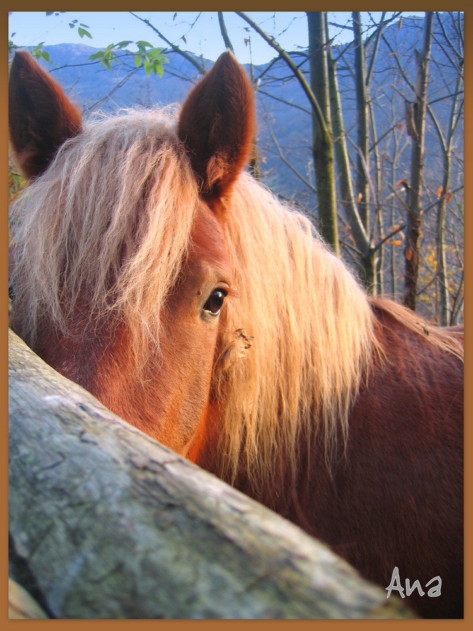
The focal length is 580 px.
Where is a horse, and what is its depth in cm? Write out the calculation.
Location: (236, 327)
Opposite edges: (12, 62), (459, 615)
Size in pixels = sqrt((459 - 12)^2 + (615 - 62)^2) = 711 px
True size ≈ 128.3 cm
Distance = focal length * true size / size in pixels = 580 * 128.3 / 711 = 104.7 cm
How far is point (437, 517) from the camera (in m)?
1.046
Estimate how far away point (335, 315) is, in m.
1.193
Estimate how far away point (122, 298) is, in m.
0.871
